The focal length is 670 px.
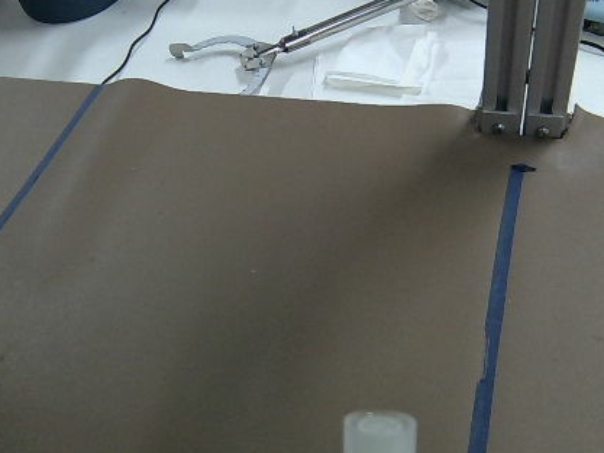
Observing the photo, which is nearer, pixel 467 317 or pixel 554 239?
pixel 467 317

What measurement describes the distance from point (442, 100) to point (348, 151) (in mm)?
220

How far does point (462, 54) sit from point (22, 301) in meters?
0.531

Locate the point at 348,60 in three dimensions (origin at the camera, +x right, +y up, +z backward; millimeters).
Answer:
(54, 193, -777)

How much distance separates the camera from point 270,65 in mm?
796

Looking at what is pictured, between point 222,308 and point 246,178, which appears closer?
point 222,308

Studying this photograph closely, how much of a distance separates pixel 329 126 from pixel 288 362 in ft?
0.730

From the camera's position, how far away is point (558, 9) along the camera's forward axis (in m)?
0.430

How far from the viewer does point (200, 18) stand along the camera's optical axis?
2.956ft

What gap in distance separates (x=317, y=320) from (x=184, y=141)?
0.225 m

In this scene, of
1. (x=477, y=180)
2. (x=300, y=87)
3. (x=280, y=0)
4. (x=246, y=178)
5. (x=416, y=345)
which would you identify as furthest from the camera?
(x=280, y=0)

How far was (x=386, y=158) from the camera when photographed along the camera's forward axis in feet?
1.743

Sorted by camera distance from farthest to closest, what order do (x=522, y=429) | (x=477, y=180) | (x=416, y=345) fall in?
(x=477, y=180) > (x=416, y=345) > (x=522, y=429)

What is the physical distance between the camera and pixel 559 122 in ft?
1.619

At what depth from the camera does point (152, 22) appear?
912 millimetres

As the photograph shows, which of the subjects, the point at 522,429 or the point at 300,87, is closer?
the point at 522,429

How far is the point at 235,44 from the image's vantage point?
841 millimetres

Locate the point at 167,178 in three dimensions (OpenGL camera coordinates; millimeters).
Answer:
(-111, 40, -558)

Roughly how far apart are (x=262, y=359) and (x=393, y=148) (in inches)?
8.14

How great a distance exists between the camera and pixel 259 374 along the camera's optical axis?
42.6cm

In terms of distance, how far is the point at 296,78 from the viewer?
77.9 cm

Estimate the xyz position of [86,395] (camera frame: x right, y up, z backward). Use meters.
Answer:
(-0.140, -0.110, -0.437)

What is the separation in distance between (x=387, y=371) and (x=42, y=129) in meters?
0.405
